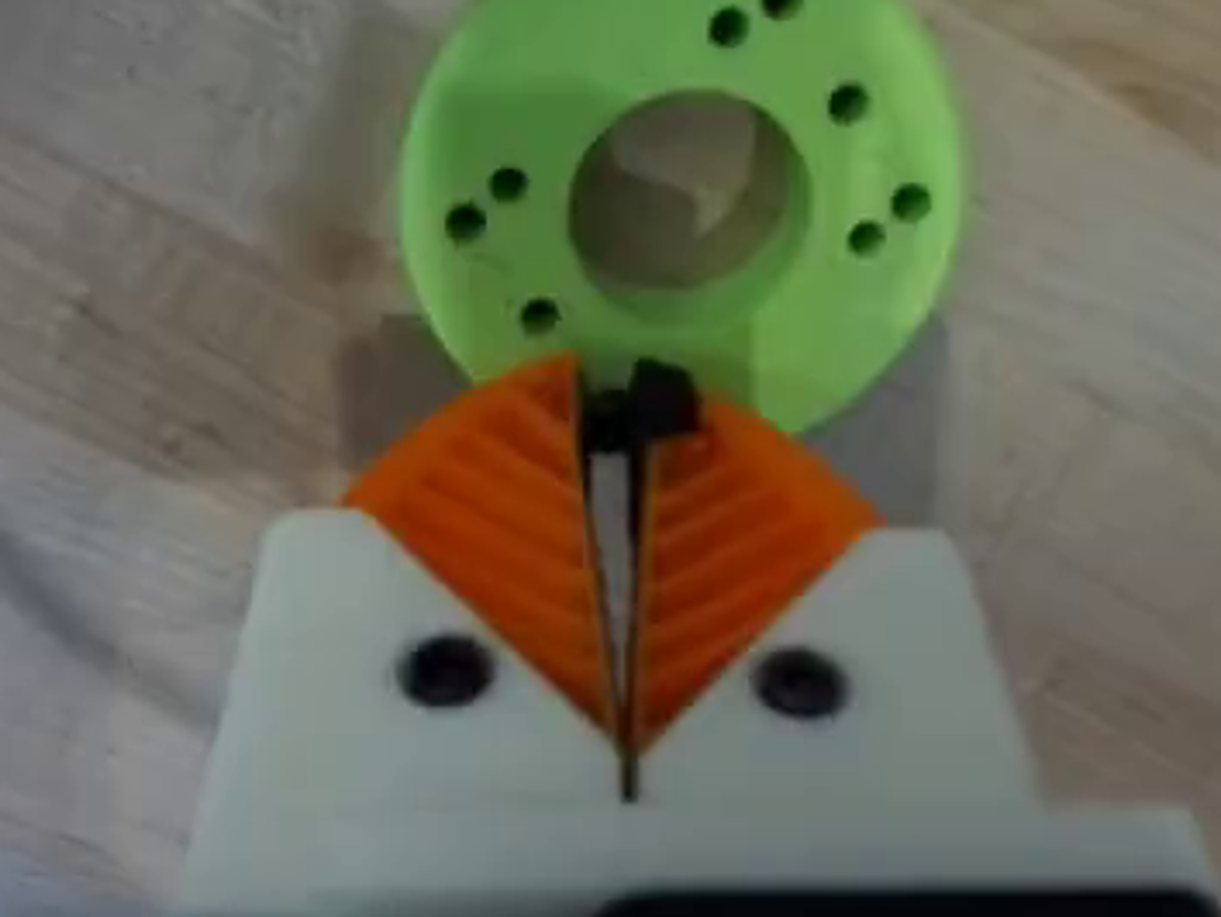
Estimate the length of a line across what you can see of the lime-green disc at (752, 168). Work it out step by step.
Actual size ≈ 8.4 cm
Edge pixels: (417, 112), (961, 203)
Size in pixels = √((961 - 417)² + (203 - 112)²) = 552 px
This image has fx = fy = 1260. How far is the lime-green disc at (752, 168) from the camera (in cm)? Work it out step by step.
Depth = focal length · actual size / size in pixels = 1260 · 8.4 / 552 = 19.2 cm
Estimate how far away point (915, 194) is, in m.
0.199
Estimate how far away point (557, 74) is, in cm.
18.3
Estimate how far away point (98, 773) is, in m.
0.244
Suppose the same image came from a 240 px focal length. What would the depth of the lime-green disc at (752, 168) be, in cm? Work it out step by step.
Depth = focal length · actual size / size in pixels = 240 · 8.4 / 552 = 3.7 cm
